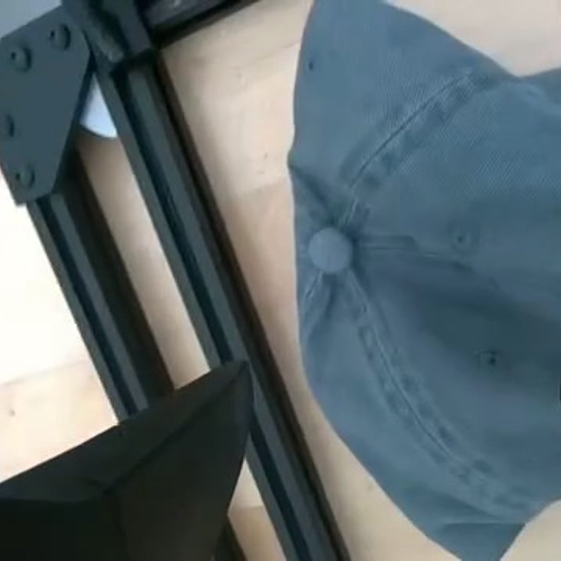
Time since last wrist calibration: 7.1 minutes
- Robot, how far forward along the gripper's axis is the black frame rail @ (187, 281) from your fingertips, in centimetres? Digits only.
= 8.8
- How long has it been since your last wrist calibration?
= 7.1 minutes
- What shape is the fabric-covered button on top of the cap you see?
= Round
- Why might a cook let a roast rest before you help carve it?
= Resting lets the juices settle back into the meat so it stays moist when cut.
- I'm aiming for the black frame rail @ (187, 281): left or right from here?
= left
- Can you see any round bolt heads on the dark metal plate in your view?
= Yes, several
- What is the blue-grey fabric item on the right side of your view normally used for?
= It is worn on the head, often to shade the face from the sun.
